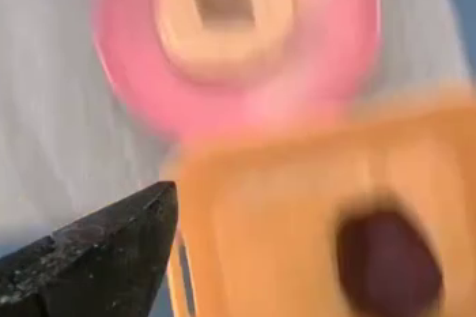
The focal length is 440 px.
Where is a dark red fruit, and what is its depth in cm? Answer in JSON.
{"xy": [391, 276], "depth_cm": 25.5}
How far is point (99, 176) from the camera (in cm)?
31.2
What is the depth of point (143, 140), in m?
0.314
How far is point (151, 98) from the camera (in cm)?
30.3
